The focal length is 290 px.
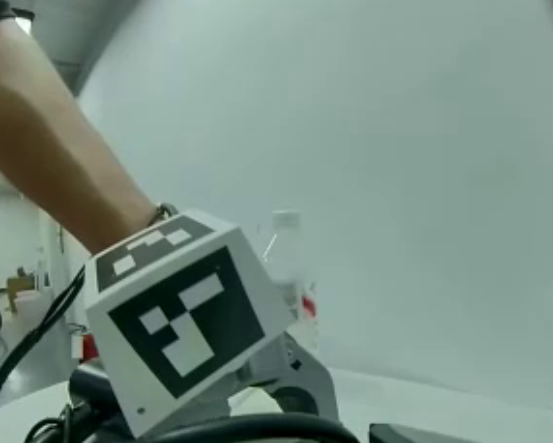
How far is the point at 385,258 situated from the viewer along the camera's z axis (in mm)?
367

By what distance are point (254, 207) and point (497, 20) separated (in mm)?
482

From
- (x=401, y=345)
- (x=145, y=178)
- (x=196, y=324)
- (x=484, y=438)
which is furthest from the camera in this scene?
(x=145, y=178)

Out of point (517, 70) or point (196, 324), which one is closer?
point (196, 324)

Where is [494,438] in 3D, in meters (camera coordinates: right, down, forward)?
(0.202, 0.209, 0.181)

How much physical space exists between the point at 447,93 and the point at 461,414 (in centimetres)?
38.8

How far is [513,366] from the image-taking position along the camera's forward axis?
0.232 m

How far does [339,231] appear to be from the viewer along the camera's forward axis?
426mm

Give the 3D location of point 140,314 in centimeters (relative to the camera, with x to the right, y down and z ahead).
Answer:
(-5.1, 3.2, 10.5)

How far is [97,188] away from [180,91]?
0.743m

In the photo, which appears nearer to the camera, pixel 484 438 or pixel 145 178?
pixel 484 438

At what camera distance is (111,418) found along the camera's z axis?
0.251 metres

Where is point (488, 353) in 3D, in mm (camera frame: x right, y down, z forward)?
(242, 149, 257)

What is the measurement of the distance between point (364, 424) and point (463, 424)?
109 mm

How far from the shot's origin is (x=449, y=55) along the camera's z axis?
0.315 metres

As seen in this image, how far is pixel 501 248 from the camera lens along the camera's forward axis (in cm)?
25.9

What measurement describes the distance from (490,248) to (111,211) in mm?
353

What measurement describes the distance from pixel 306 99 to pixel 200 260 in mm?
436

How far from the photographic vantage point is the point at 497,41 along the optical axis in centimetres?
27.0

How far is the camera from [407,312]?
33.9cm

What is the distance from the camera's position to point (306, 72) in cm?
49.1

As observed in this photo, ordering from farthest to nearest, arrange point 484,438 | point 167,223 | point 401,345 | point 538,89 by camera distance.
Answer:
1. point 401,345
2. point 538,89
3. point 484,438
4. point 167,223

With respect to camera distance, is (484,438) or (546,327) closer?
(484,438)
